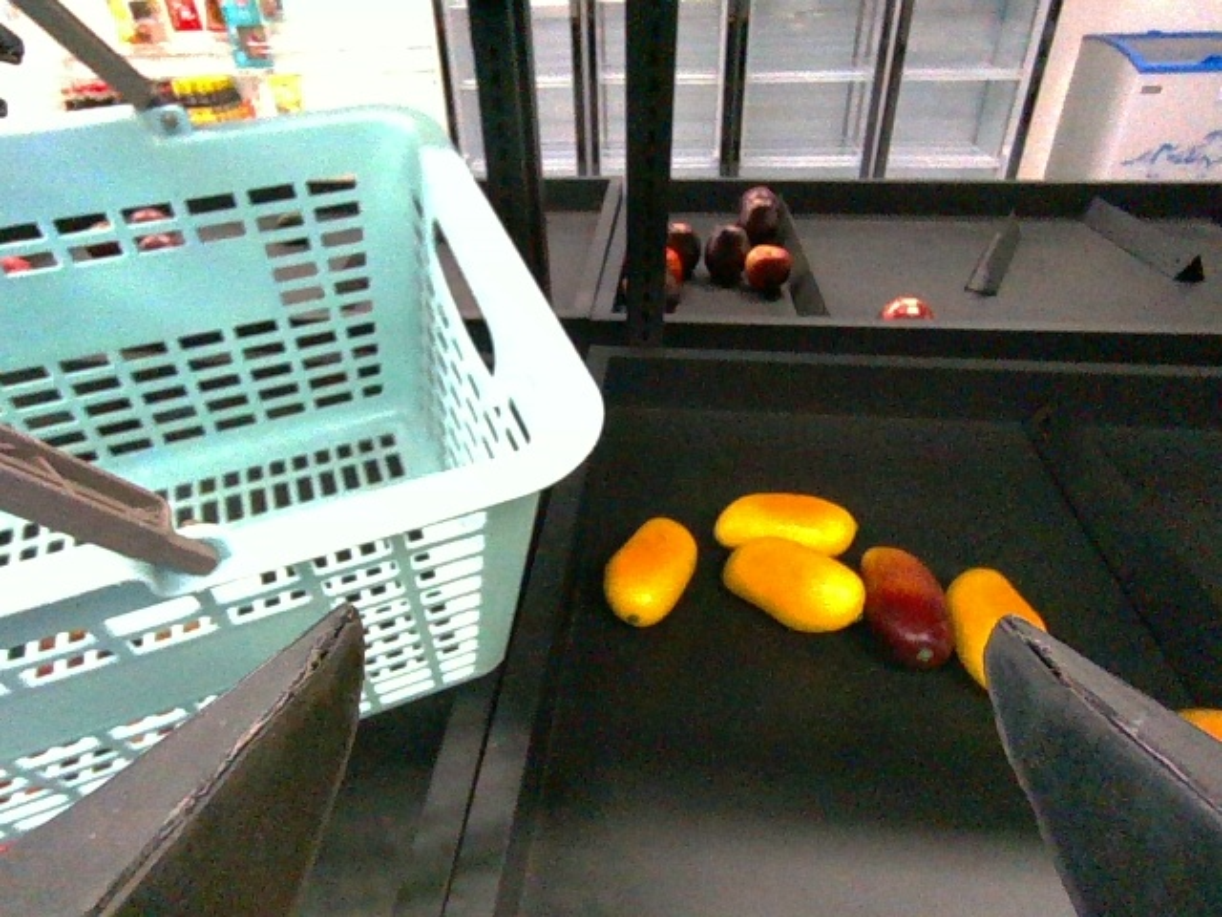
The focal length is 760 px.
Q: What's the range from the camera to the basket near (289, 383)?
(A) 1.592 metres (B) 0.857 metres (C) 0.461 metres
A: (C)
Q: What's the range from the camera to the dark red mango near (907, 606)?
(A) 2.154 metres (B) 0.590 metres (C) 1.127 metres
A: (B)
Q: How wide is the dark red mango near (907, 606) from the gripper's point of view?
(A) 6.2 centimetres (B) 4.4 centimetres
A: (A)
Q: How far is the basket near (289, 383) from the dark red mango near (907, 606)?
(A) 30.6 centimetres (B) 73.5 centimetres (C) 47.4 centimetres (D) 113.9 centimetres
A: (C)
